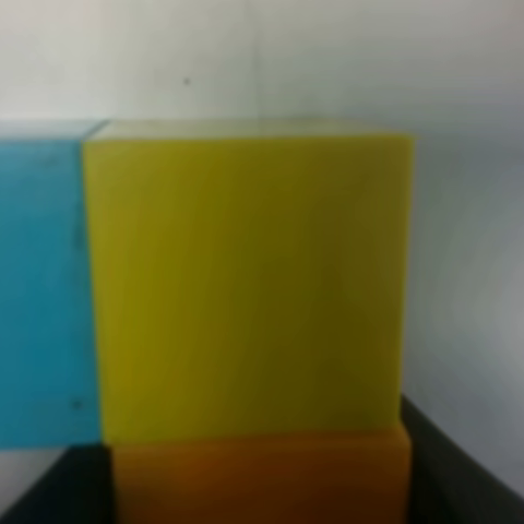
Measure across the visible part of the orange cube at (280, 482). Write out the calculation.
Physical size ≈ 3.9 cm
Endpoints: (116, 497), (409, 471)
Apparent size = √((409 − 116)² + (497 − 471)²) = 294 px
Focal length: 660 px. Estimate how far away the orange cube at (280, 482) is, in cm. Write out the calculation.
Distance from the camera = focal length × physical size ÷ apparent size = 660 × 3.9 ÷ 294 = 8.8 cm
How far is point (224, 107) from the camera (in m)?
0.12
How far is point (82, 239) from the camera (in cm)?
8.4
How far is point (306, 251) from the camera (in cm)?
8.2
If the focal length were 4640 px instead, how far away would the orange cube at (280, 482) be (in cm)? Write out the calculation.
Distance from the camera = focal length × physical size ÷ apparent size = 4640 × 3.9 ÷ 294 = 61.6 cm
